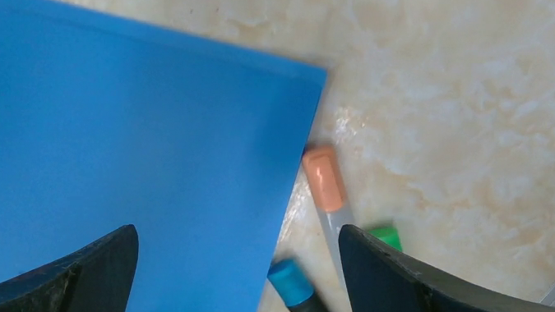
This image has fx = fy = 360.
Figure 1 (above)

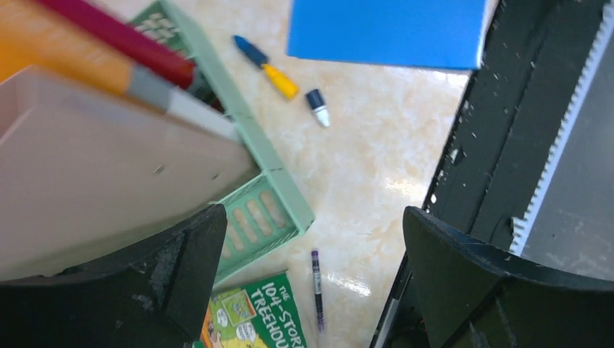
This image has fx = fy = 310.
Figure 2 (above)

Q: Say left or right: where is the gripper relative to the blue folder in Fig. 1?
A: Right.
